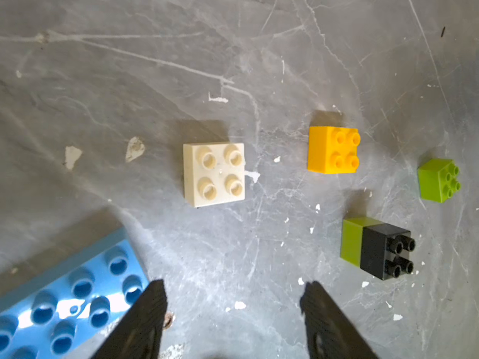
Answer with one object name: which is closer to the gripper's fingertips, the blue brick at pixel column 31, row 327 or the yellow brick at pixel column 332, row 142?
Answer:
The blue brick.
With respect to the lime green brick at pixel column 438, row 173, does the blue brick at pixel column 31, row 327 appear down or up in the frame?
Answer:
Down.
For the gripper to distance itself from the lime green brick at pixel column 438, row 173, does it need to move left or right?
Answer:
Left.
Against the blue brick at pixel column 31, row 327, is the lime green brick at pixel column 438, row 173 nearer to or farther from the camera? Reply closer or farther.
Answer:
Farther.
